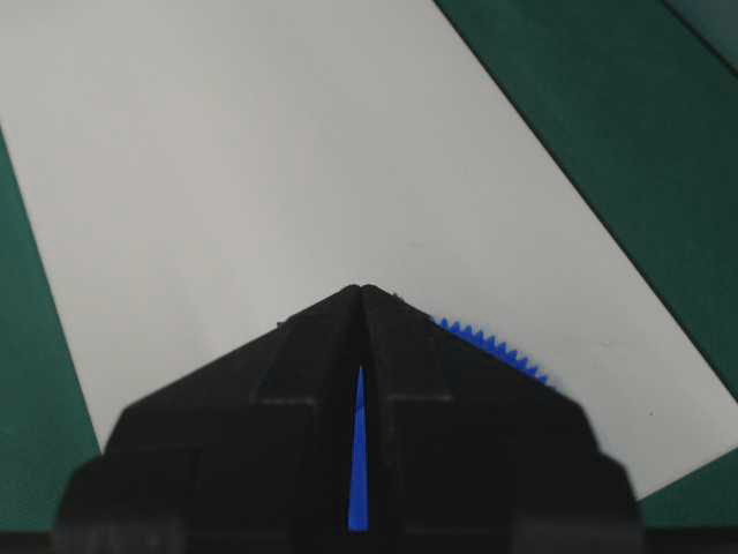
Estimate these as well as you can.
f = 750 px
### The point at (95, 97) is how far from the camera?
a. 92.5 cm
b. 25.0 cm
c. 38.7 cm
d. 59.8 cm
c

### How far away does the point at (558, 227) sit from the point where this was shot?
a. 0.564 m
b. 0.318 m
b

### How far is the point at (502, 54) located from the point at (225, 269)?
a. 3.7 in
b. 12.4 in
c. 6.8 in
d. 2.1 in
c

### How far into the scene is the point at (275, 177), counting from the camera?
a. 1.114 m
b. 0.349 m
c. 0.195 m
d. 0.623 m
b

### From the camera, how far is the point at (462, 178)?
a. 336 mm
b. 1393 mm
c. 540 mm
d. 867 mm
a

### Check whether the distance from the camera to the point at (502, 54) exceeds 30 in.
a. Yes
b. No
b

